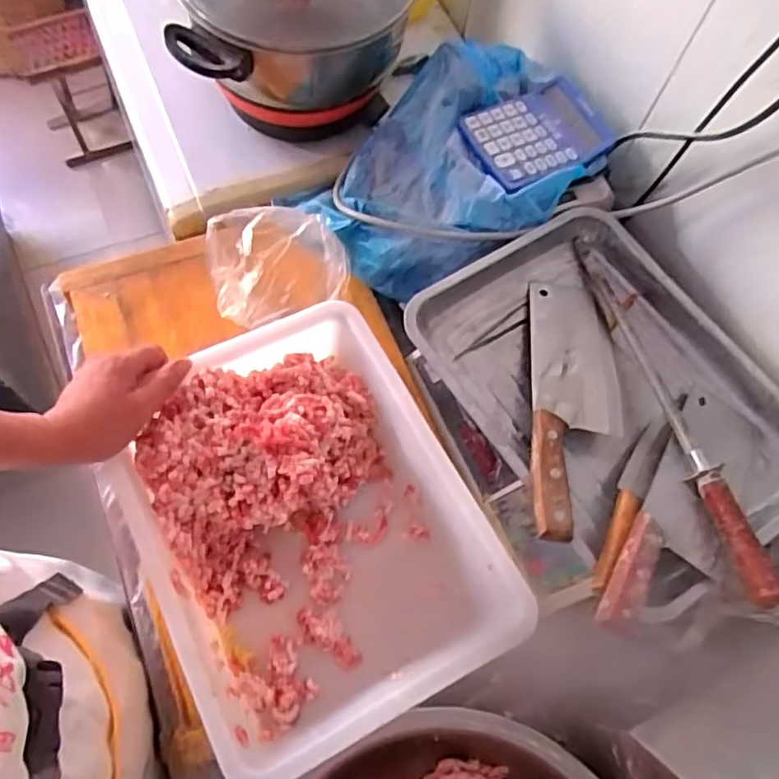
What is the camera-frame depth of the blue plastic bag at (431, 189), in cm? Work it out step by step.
Edges: (353, 275), (562, 77)
Real span parallel to the image plane: about 35.1 cm
Apparent span = sqrt((562 - 353)^2 + (275 - 77)^2) = 288 px
Focal length: about 630 px
Depth = focal length * real span / apparent span = 630 * 35.1 / 288 = 76.8 cm
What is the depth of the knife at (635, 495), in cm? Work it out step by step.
Edges: (666, 418), (595, 591)
Real span parallel to the image plane: about 18.3 cm
Apparent span = sqrt((666 - 595)^2 + (591 - 418)^2) = 187 px
Depth = focal length * real span / apparent span = 630 * 18.3 / 187 = 61.7 cm
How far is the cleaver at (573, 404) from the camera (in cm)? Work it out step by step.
Edges: (570, 281), (570, 541)
Real span parallel to the image plane: about 26.5 cm
Apparent span = 541 - 281 = 260 px
Depth = focal length * real span / apparent span = 630 * 26.5 / 260 = 64.2 cm
